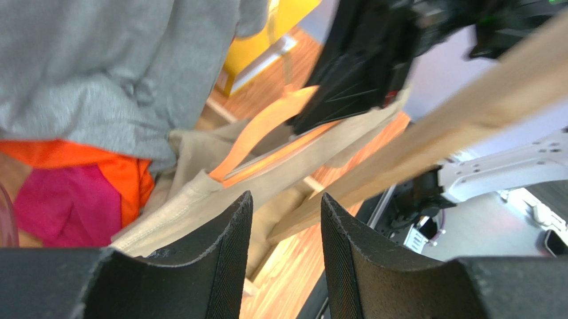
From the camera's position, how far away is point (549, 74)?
0.386 ft

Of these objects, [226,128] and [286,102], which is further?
[226,128]

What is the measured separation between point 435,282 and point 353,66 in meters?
0.202

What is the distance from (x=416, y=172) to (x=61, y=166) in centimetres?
42.2

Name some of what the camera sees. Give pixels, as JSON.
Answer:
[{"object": "hanger", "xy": [263, 129]}]

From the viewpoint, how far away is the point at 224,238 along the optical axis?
0.290 feet

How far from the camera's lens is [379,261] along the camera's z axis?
6.7 centimetres

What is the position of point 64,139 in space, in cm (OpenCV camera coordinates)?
(-28.9, -3.0, 36.7)

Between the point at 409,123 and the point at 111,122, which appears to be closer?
the point at 111,122

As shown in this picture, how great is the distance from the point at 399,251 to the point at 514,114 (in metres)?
0.106

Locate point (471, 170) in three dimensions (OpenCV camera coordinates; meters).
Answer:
(0.320, 0.015, 0.497)

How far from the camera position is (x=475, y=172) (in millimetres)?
490

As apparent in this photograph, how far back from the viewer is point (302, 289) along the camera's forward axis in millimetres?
527

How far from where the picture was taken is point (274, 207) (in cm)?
56.7

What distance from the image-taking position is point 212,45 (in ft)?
1.317

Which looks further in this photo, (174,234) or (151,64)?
(151,64)

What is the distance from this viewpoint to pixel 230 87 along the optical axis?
1.999 ft

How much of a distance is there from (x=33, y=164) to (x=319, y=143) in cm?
36.3
